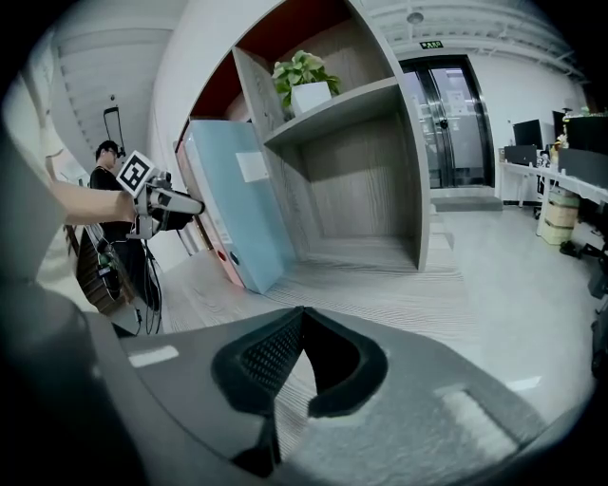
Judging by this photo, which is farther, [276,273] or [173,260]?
[173,260]

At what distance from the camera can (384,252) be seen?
0.272m

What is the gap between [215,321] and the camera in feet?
0.704

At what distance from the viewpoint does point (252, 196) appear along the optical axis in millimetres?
245

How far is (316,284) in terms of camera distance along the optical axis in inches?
9.70

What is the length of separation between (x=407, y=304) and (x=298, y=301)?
0.159 m

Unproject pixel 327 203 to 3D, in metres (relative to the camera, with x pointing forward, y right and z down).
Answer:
(0.381, 0.059, -0.092)

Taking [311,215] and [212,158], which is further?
[311,215]

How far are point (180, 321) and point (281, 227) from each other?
0.307 m

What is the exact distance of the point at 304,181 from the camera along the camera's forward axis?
1.162 feet

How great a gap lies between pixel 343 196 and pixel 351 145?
123 mm

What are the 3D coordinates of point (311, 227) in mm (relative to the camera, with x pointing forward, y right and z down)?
(380, 15, -27)

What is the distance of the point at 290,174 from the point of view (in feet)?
1.016

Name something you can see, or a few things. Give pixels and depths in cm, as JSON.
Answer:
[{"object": "pale blue binder", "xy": [242, 204], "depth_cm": 23.1}]

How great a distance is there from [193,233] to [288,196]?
1.642 metres

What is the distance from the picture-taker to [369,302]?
181 millimetres

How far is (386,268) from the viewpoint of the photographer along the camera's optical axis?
229mm

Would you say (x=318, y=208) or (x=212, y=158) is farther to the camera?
(x=318, y=208)
